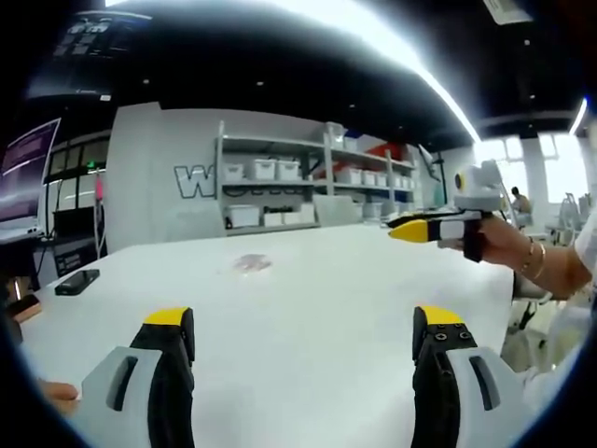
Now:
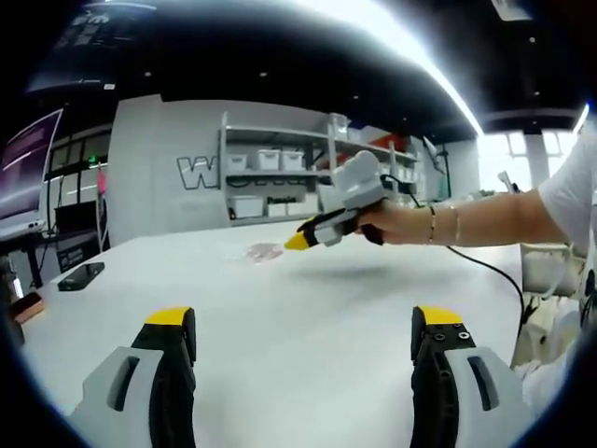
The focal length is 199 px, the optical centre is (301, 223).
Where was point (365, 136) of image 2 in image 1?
[361, 145]
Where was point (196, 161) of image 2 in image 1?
[193, 170]
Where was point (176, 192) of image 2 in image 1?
[173, 201]
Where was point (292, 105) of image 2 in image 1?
[289, 115]
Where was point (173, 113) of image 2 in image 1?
[170, 121]
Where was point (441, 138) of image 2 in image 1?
[437, 146]
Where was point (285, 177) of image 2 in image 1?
[282, 187]
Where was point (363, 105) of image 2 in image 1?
[359, 113]
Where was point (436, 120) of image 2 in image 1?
[431, 128]
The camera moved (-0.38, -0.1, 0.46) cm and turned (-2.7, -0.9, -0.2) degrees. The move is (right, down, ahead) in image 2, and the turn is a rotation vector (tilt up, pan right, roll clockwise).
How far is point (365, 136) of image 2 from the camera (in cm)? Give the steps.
In image 1: (361, 145)
Lens distortion: too large to triangulate
Estimated depth ≈ 407.5 cm
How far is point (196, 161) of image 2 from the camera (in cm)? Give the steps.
In image 1: (193, 170)
Lens distortion: too large to triangulate
Estimated depth ≈ 242.8 cm
